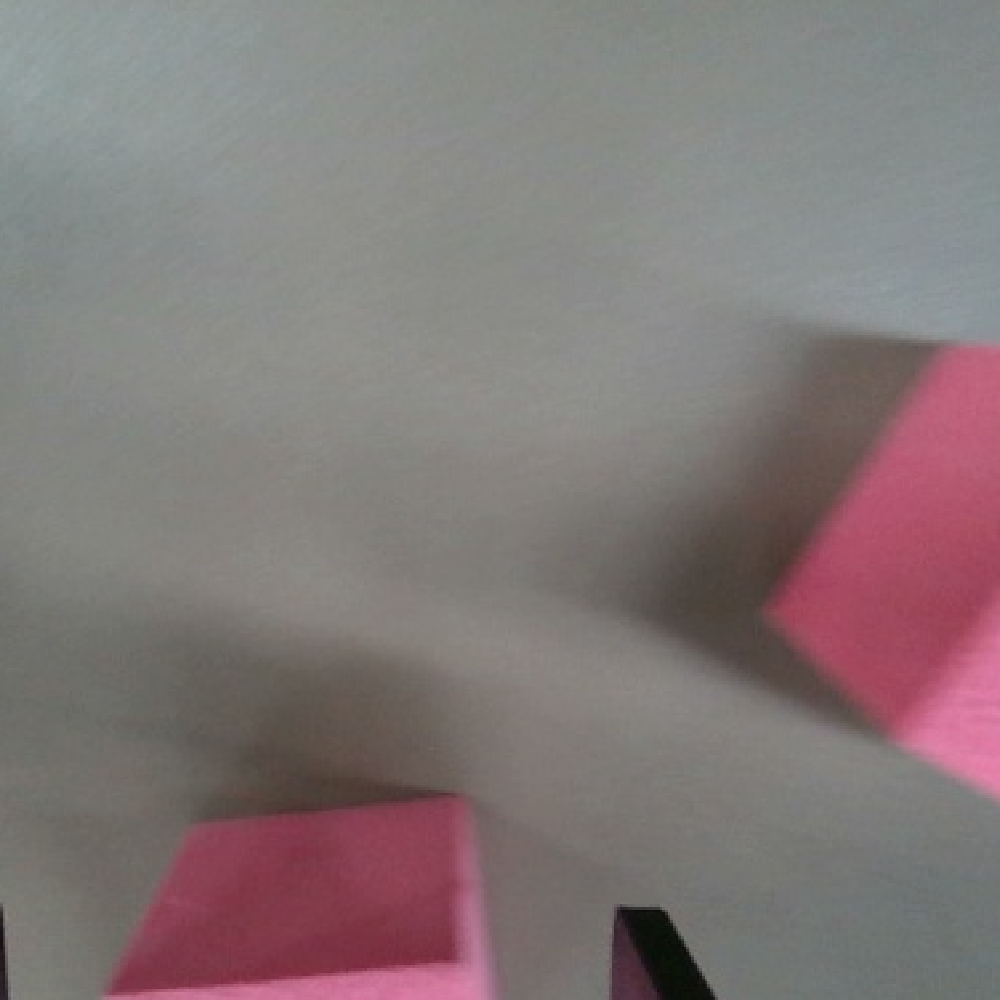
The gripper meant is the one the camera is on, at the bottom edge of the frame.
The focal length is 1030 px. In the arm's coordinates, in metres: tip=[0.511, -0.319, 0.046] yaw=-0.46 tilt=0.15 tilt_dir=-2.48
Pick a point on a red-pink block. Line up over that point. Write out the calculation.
Red-pink block: at (301, 990)
Spot straight below the gripper: (311, 949)
Offset right in the image ~ -0.001 m
Offset up in the image ~ -0.003 m
Image right, in the arm's axes = (cos(yaw), sin(yaw)) = (cos(-0.46), sin(-0.46)) = (0.896, -0.444)
Image up, in the arm's axes = (-sin(yaw), cos(yaw)) = (0.444, 0.896)
Move = offset right * image right + offset up * image up = -0.001 * (0.896, -0.444) + (-0.003) * (0.444, 0.896) = (-0.002, -0.002) m
Goal = tip + move = (0.511, -0.319) + (-0.002, -0.002) = (0.509, -0.321) m
Distance to move = sqrt((-0.002)**2 + (-0.002)**2) = 0.003 m
Lined up to begin with (within 0.02 m)? 0.003 < 0.02, so yes
